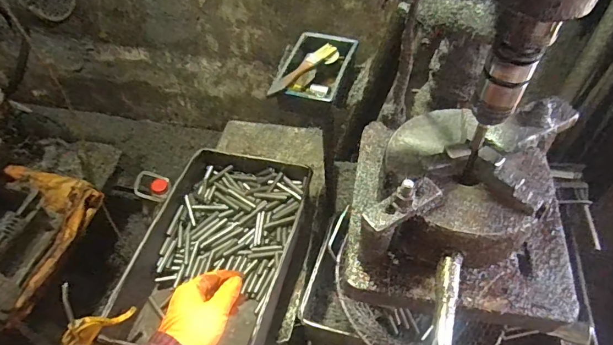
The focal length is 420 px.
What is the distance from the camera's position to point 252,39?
1.554 metres

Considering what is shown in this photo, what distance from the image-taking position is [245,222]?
36.87 inches

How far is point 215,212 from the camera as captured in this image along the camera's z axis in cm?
93.1

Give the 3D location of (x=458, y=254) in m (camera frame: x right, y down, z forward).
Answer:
(0.173, 0.093, 0.467)

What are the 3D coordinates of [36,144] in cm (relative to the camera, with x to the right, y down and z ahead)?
(-82.3, -8.3, 130.5)

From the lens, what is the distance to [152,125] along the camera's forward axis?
211.6 cm

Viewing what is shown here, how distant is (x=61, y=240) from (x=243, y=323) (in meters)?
0.617

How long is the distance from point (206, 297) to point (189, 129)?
5.383 ft

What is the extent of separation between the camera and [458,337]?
75.5 centimetres

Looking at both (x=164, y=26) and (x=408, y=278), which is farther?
(x=164, y=26)

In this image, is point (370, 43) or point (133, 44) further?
point (133, 44)

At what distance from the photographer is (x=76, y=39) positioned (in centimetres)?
178.0

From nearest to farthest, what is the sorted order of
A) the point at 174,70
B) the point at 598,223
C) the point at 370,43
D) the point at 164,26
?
the point at 598,223 → the point at 370,43 → the point at 164,26 → the point at 174,70

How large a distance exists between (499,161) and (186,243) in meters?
0.675

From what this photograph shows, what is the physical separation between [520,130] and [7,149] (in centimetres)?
128.6

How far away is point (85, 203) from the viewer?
1.177 metres

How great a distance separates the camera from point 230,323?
0.825 metres

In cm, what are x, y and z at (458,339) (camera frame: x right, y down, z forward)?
(28.1, 30.8, 75.3)

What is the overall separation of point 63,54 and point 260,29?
970mm

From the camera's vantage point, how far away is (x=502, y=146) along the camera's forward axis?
19.80 inches

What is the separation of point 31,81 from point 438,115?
7.188 feet

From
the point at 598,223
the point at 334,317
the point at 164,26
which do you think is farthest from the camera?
the point at 164,26

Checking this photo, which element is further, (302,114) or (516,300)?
(302,114)
